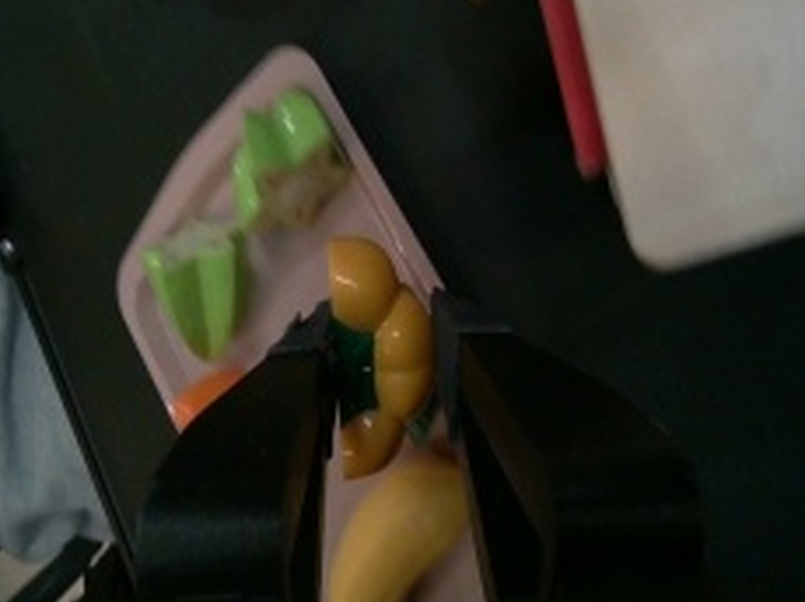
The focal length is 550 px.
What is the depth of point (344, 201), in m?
0.248
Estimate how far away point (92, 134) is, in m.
0.313
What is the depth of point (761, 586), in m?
0.193
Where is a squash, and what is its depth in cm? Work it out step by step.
Location: (390, 530)
Edge pixels: (344, 530), (429, 572)
Span in pixels = sqrt((429 - 344)^2 + (572 - 530)^2) = 95 px
True span: about 3.8 cm
Distance = focal length * true span / span in pixels = 550 * 3.8 / 95 = 22.0 cm
